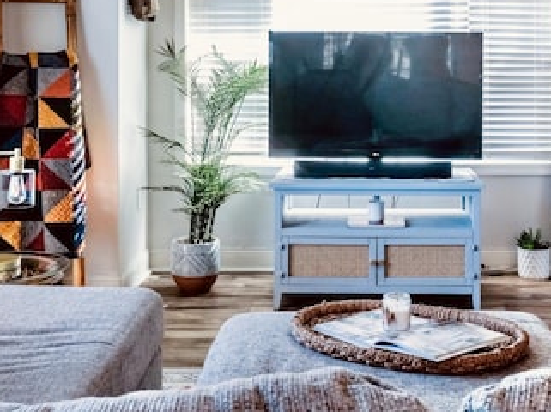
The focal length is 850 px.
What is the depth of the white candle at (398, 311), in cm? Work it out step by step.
Endpoints: (396, 292), (396, 331)
Physical size ≈ 10.1 cm
Apparent size = 331 - 292 = 39 px
Depth = focal length * physical size / apparent size = 850 * 10.1 / 39 = 220.1 cm
